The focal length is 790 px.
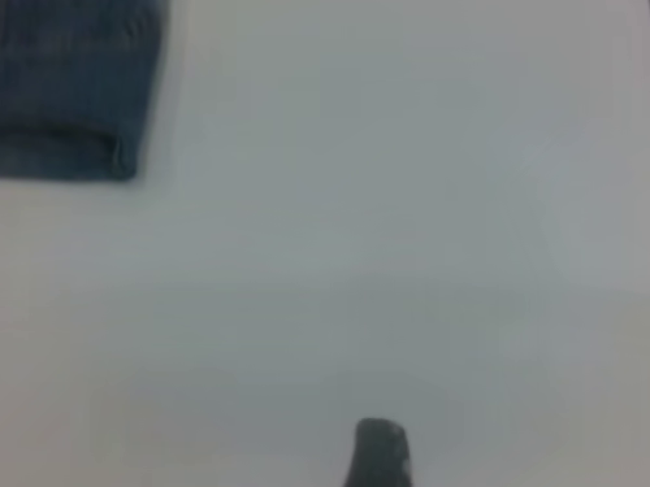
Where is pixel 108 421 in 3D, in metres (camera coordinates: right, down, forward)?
(-0.122, 0.100, 0.443)

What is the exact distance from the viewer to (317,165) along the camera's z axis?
1.744ft

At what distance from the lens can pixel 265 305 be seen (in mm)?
477

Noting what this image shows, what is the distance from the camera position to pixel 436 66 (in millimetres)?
576

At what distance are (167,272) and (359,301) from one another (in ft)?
0.400

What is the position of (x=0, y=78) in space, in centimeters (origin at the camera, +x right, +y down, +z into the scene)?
(-22.9, -11.7, 56.3)

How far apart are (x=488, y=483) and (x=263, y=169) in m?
0.246

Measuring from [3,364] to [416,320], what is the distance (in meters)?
0.244

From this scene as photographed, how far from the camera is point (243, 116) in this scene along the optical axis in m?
0.558

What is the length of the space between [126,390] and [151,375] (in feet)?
0.052

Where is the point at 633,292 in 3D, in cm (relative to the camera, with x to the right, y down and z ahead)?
(18.2, 2.9, 47.2)

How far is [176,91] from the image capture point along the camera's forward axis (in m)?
0.572

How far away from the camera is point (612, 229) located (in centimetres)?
49.6

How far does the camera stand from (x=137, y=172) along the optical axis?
1.753 feet

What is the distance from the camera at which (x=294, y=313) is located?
47.4 cm

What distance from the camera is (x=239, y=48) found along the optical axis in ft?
1.949

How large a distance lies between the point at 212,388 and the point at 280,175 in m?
0.154

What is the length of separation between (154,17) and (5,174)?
0.165 m
